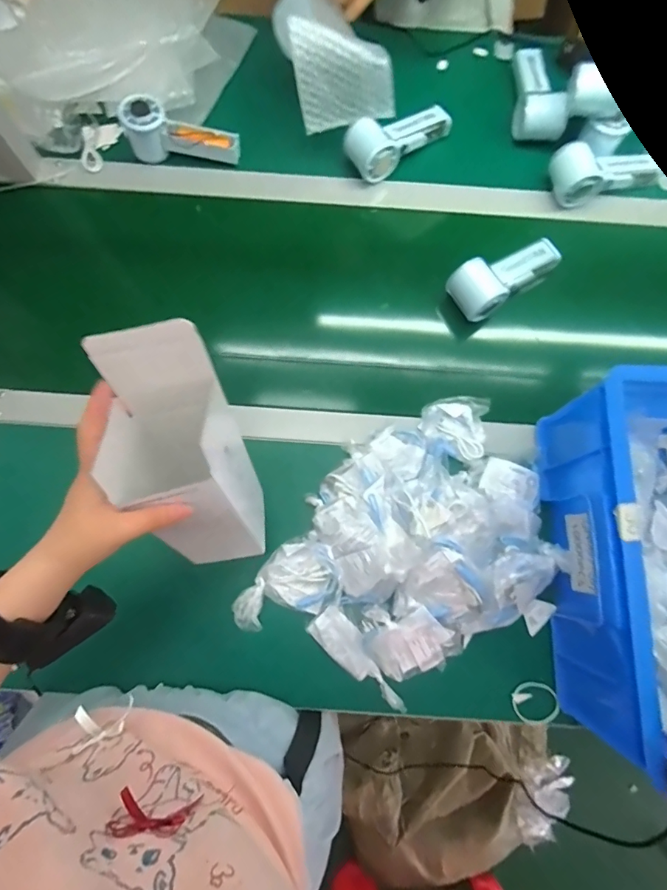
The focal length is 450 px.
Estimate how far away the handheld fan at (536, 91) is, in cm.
65.9
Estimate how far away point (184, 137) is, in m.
0.596
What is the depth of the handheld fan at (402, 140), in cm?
63.8
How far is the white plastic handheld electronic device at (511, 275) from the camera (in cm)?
59.6
